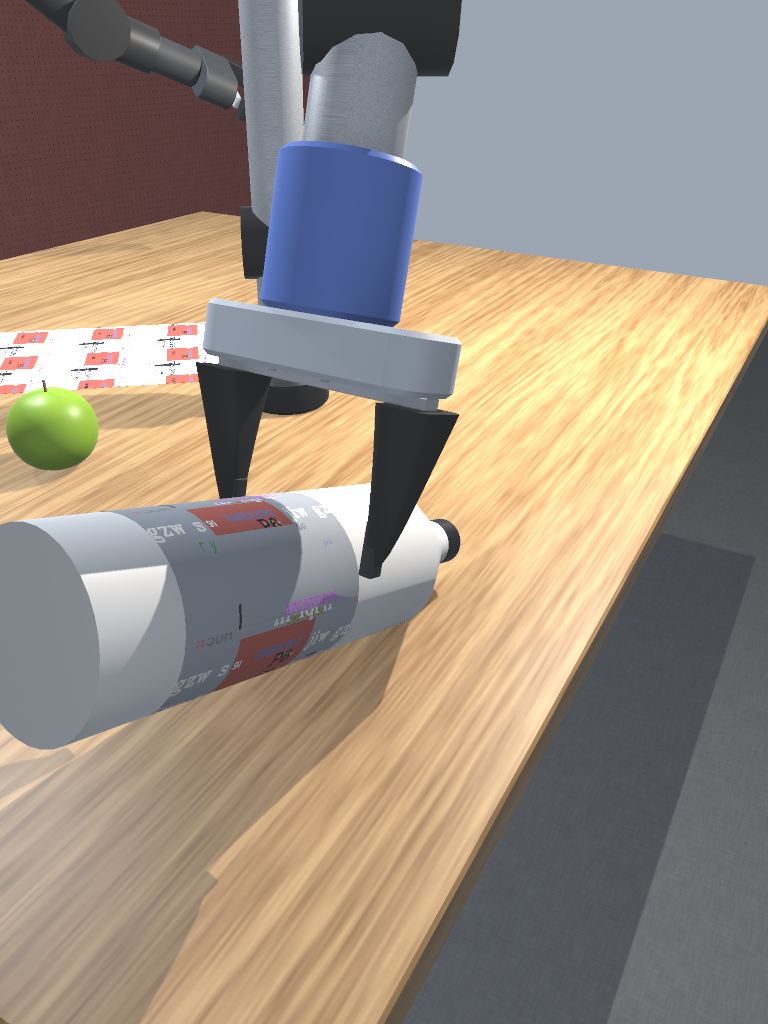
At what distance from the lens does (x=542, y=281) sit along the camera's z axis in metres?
1.281

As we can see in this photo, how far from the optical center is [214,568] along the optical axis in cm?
34.7

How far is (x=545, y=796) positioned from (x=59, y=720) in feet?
4.277

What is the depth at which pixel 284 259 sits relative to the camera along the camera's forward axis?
38.8 cm

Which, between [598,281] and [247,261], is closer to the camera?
[247,261]

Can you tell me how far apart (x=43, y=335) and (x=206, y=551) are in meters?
0.794

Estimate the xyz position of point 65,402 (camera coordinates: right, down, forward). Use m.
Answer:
(-0.260, -0.089, 0.688)

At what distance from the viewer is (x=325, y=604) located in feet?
1.320

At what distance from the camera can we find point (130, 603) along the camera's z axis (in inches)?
12.18

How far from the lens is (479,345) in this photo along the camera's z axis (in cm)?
101.7

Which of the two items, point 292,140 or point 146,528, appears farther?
point 292,140

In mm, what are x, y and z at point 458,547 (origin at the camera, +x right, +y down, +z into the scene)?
(50, 24, 567)

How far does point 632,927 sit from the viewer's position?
4.150ft

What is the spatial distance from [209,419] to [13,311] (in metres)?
0.794

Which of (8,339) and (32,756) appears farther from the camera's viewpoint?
(8,339)

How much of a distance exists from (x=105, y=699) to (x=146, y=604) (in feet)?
0.121

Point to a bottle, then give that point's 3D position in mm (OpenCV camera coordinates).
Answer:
[190, 601], at (-76, 35, 332)

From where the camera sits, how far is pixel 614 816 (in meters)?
1.443
